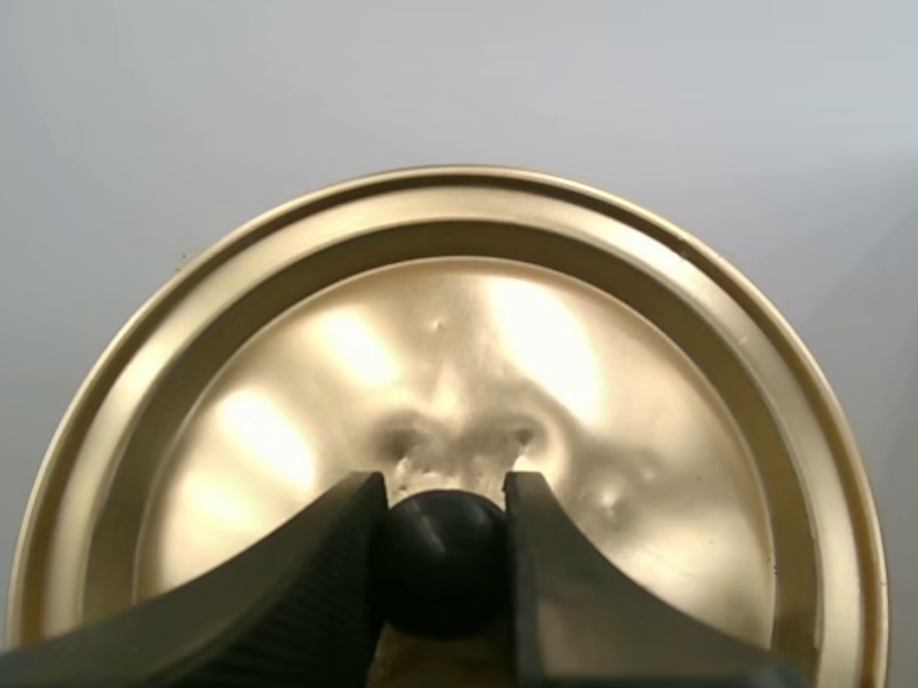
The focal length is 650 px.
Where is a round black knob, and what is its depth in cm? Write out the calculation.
Location: (439, 554)
Edges: (439, 491), (439, 636)
Size in pixels = 636 − 491 = 145 px
Physical size ≈ 2.5 cm
Distance from the camera = focal length × physical size / size in pixels = 650 × 2.5 / 145 = 11.2 cm
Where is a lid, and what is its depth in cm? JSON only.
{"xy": [439, 328], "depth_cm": 15.3}
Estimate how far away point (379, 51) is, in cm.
44.0
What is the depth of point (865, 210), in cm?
61.5
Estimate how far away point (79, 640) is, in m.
0.064
